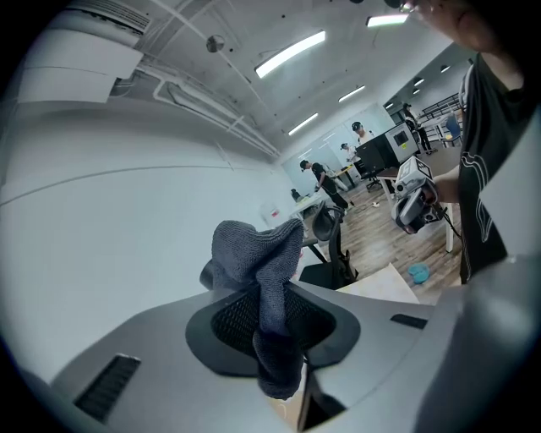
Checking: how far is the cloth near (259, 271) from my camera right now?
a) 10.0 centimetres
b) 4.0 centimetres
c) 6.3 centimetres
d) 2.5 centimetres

a

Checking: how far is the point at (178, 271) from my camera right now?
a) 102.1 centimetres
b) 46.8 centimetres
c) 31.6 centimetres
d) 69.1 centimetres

d

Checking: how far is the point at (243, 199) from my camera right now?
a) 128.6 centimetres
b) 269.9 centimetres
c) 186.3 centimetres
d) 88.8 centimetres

c

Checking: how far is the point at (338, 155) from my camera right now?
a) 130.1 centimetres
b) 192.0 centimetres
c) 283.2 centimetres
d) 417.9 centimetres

d

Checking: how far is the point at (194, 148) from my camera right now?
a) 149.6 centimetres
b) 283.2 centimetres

a

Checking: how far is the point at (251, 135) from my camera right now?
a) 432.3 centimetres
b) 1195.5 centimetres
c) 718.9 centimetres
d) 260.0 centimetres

d

